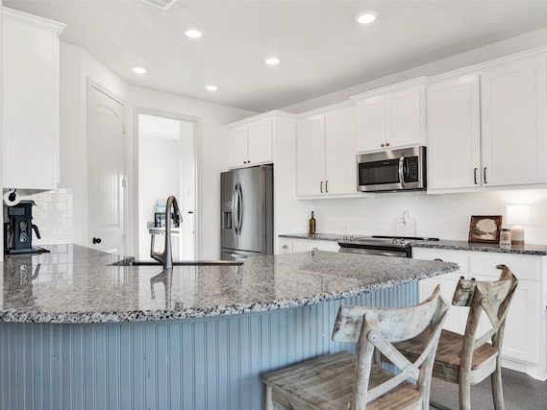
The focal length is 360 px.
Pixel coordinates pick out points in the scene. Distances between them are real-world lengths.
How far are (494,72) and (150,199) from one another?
21.9 feet

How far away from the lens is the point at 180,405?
118 centimetres

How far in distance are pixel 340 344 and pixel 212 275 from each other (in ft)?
2.15

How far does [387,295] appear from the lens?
1849 millimetres

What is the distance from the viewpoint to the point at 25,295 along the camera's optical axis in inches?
43.8

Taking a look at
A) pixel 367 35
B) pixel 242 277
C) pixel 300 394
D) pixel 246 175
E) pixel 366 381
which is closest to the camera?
pixel 366 381

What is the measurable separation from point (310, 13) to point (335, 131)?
5.50 feet

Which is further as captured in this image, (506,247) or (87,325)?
(506,247)

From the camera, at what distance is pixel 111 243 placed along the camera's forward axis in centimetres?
379

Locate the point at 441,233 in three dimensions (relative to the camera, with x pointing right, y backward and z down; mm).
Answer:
(1643, -3553, 281)

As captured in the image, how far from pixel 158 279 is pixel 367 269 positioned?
0.87 m

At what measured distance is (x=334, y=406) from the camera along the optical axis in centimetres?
106

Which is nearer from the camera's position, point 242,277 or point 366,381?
point 366,381

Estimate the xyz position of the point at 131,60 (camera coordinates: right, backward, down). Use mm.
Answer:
(-1382, -3539, -1411)

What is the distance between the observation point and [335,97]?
4.58 m

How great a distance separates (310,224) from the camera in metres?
4.77

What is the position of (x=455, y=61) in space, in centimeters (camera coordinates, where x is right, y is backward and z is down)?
(175, -351, -138)

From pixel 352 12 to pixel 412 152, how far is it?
1406 millimetres

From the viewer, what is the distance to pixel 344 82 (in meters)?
4.21

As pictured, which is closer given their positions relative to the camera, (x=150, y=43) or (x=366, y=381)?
(x=366, y=381)

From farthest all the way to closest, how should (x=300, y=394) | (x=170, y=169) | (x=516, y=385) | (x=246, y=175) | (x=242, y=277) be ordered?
(x=170, y=169) > (x=246, y=175) > (x=516, y=385) > (x=242, y=277) > (x=300, y=394)

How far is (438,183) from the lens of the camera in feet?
10.8

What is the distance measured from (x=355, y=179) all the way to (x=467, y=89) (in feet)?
4.51
